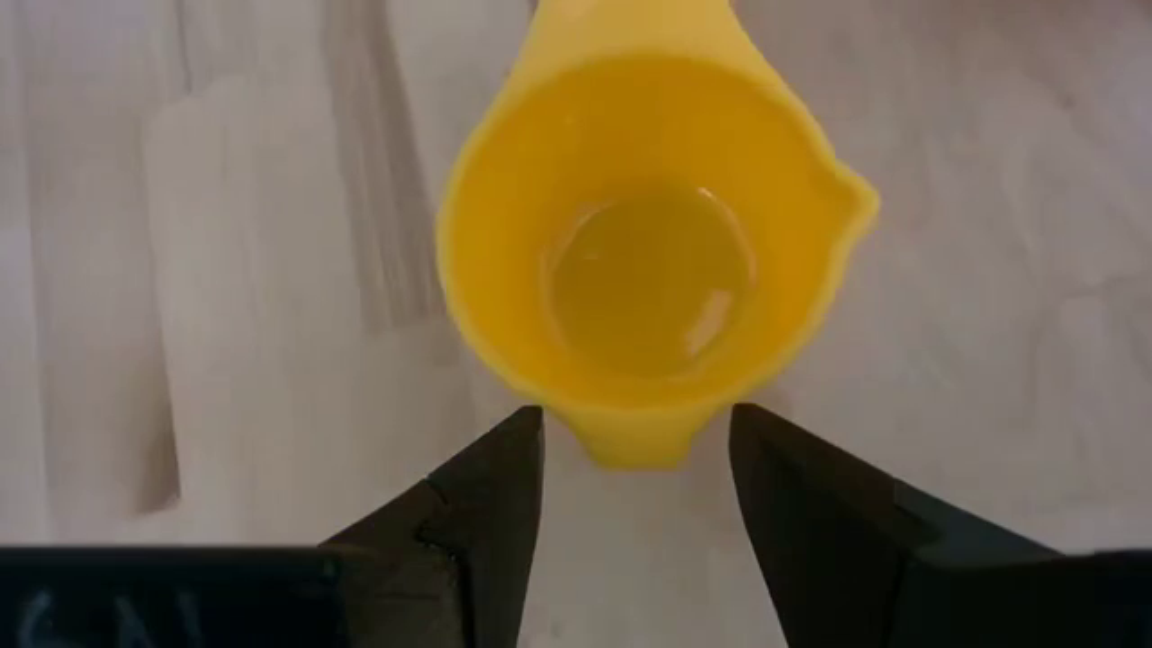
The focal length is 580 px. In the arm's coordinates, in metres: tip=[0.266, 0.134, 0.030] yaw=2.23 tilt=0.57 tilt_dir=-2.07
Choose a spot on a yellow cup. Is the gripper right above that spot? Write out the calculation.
Yellow cup: at (654, 200)
Spot straight below the gripper: (659, 427)
Error right in the image ≈ 0.000 m
Error up in the image ≈ 0.056 m
Image right, in the arm's axes = (cos(yaw), sin(yaw)) = (cos(2.23), sin(2.23)) = (-0.612, 0.790)
Image up, in the arm's axes = (-sin(yaw), cos(yaw)) = (-0.790, -0.612)
Move = error right * image right + error up * image up = 0.000 * (-0.612, 0.790) + 0.056 * (-0.790, -0.612) = (-0.044, -0.034) m
Goal = tip + move = (0.266, 0.134) + (-0.044, -0.034) = (0.222, 0.100) m
Distance to move = sqrt((-0.044)^2 + (-0.034)^2) = 0.056 m
Lined up (within 0.02 m)? 0.056 >= 0.02, so no
